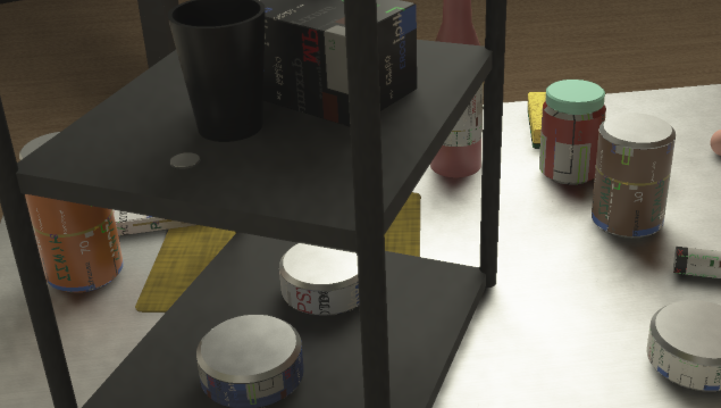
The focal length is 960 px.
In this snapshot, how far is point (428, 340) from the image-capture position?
2.720 feet

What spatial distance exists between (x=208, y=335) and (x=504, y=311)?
0.275 metres

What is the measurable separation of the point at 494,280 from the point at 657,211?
192 mm

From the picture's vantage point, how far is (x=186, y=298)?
2.940 feet

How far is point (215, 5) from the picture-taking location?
0.673m

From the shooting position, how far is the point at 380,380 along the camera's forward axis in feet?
2.000

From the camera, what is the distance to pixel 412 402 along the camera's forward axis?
76.4 centimetres

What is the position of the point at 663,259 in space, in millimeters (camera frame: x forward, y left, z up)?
(948, -299, -55)

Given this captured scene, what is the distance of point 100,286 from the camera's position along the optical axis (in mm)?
944

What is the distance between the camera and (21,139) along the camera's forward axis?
108.41 inches

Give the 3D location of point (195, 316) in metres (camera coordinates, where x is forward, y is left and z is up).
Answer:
(0.872, 0.149, -0.102)

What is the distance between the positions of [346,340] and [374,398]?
21.8cm

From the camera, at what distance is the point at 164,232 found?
102.9 cm

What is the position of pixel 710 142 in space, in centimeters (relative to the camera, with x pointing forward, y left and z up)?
(112.2, -41.0, 7.2)

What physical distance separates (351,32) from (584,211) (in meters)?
0.599

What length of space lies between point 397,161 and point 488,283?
31.3 centimetres

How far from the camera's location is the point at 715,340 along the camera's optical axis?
0.786m
